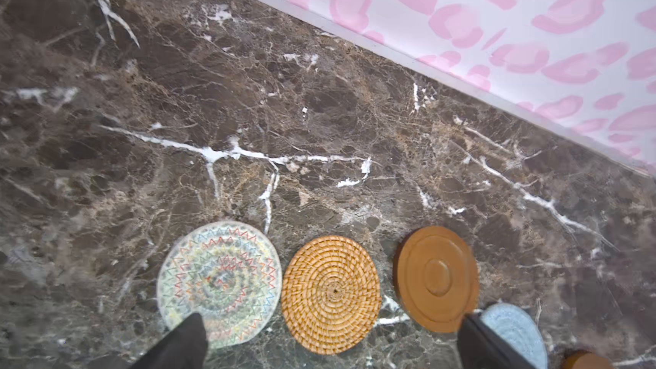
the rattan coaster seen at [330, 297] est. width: 104 millimetres
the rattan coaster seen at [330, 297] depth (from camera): 262 millimetres
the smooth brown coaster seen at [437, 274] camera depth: 298 millimetres
